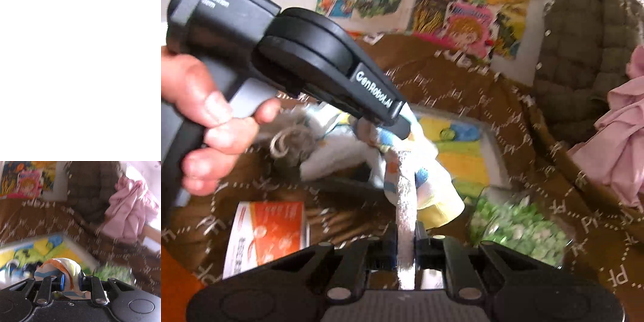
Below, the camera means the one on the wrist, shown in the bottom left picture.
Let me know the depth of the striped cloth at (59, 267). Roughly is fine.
0.13m, roughly.

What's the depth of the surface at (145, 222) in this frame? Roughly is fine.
0.48m.

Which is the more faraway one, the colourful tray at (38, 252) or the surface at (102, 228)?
the surface at (102, 228)

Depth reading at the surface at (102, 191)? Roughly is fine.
That's 0.60m.

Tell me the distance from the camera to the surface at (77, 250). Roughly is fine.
I'd estimate 0.42m.

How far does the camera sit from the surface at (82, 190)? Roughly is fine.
Maybe 0.68m.

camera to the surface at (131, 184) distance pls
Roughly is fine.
Maybe 0.48m.

